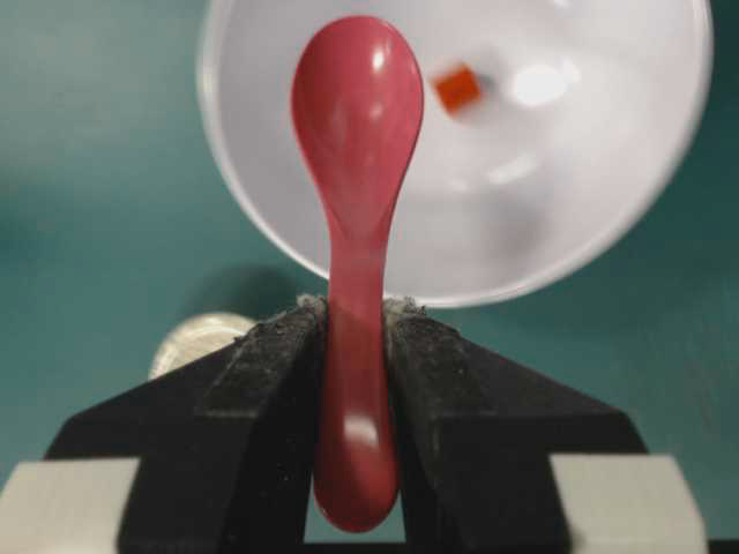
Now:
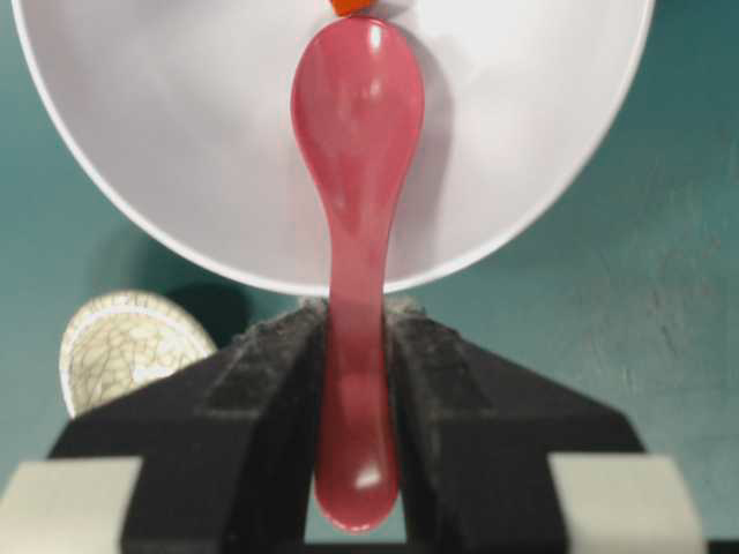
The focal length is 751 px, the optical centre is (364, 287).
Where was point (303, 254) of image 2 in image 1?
[393, 272]
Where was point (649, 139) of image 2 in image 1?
[687, 236]
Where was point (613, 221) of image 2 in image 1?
[654, 304]
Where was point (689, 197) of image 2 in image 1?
[721, 289]
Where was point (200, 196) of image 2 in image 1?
[315, 219]
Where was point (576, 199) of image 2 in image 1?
[622, 281]
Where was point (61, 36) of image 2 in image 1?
[235, 80]
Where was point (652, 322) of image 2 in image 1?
[685, 401]
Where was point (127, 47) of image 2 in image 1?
[277, 102]
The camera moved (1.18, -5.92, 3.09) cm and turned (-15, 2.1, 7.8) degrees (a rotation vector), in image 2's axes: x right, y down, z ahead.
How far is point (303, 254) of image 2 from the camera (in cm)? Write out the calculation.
In image 1: (393, 272)
Lens distortion: small
With the camera's turn undone = (393, 272) rotated by (15, -2.1, -7.8) degrees = (350, 68)
Parallax in y = 68 - 254 = -186 px
Pixels from centre = 68 - 287 = -219 px
Depth = (focal length * move down - pixels from centre * move ahead) / parallax = (751 * (-5.92) - (-219) * 3.09) / (-186) = (-4445.92 - (-676.71)) / (-186) = -3769.21 / (-186) = 20.3 cm
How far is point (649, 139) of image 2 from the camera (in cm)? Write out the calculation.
In image 1: (687, 236)
Lens distortion: small
With the camera's turn undone = (687, 236) rotated by (15, -2.1, -7.8) degrees = (649, -12)
Parallax in y = -12 - 139 = -151 px
Pixels from centre = -12 - 287 = -299 px
Depth = (focal length * move down - pixels from centre * move ahead) / parallax = (751 * (-5.92) - (-299) * 3.09) / (-151) = (-4445.92 - (-923.91)) / (-151) = -3522.01 / (-151) = 23.3 cm
